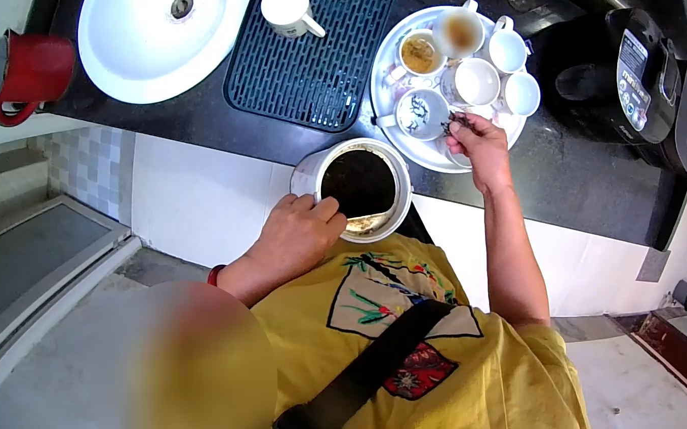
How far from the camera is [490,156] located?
0.37 metres

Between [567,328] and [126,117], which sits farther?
[567,328]

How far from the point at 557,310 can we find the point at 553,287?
201 millimetres

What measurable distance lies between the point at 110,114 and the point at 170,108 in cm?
17.3

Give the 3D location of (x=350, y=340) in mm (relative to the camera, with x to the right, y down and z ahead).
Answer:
(4, 102, 239)

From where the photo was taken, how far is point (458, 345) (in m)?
0.23

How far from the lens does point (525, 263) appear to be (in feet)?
1.20

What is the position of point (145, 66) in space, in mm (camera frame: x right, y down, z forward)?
(-436, -299, 511)

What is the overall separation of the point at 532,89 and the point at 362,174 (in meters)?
0.35

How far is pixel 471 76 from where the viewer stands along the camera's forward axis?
437mm

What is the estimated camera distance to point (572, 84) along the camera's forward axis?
0.44m

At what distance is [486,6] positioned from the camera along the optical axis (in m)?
0.46

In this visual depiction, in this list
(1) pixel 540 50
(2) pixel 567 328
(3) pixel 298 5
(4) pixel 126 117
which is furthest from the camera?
(2) pixel 567 328

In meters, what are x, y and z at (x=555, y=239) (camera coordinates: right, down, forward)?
(1.098, 0.157, 1.349)

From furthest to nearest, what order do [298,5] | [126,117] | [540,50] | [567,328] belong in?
[567,328], [126,117], [540,50], [298,5]

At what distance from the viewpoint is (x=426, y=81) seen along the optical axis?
50.8 cm

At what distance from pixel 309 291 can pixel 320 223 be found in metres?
0.08

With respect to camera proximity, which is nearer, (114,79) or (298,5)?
(298,5)

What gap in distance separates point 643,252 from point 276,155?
246.4 centimetres

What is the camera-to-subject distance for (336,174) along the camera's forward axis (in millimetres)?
499

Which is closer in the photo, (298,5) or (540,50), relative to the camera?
(298,5)

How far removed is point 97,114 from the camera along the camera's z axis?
0.52 m

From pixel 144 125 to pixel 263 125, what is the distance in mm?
283
